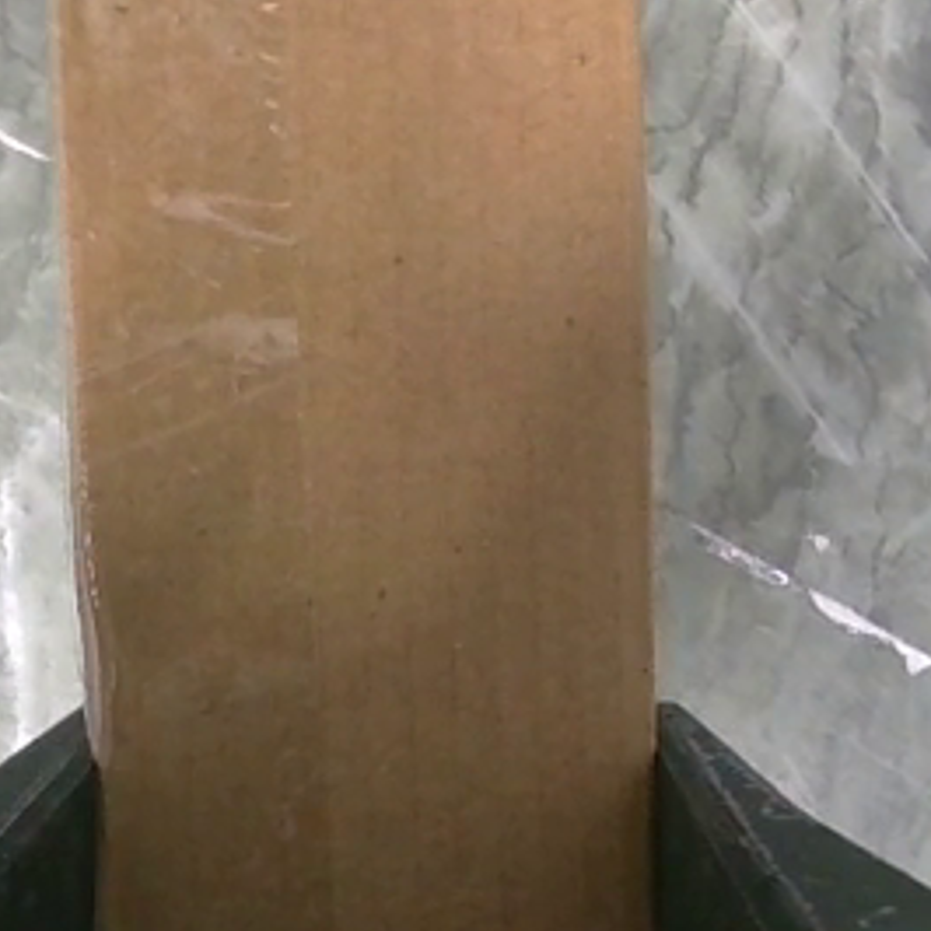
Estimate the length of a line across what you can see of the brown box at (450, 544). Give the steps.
Actual span ≈ 5.0 cm
Endpoints: (89, 559), (649, 536)
Apparent span = √((649 - 89)² + (559 - 536)²) = 560 px
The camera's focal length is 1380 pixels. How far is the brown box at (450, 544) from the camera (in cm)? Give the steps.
Distance from the camera = focal length · actual span / apparent span = 1380 · 5.0 / 560 = 12.3 cm
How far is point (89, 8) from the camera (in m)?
0.116
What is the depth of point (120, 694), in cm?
11.7
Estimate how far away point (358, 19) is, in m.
0.119
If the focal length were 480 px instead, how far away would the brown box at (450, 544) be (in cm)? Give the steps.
Distance from the camera = focal length · actual span / apparent span = 480 · 5.0 / 560 = 4.3 cm
